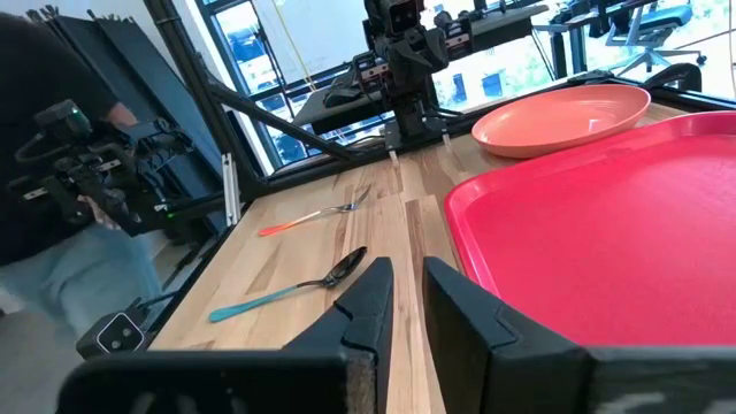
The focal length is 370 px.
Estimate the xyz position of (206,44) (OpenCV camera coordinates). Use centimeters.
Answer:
(-143.0, -140.0, 315.7)

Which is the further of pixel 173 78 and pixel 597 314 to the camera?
pixel 173 78

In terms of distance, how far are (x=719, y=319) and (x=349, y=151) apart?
0.63m

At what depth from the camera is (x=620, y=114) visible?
0.55 metres

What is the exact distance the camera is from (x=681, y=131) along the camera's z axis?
449mm

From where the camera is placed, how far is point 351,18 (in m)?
3.10

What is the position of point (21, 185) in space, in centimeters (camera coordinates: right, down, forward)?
(-63.5, -4.1, 66.4)

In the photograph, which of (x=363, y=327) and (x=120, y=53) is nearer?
(x=363, y=327)

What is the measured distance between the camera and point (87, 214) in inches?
27.65

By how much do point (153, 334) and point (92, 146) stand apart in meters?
0.49

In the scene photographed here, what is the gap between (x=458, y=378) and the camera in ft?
0.25

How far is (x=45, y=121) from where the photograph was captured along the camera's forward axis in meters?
0.69

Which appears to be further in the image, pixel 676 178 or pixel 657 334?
pixel 676 178

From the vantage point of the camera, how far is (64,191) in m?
0.67

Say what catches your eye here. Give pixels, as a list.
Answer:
- person (37, 86)

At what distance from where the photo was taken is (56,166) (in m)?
0.66

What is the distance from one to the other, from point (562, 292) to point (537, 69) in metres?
3.13

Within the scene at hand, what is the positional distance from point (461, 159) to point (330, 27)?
9.660ft
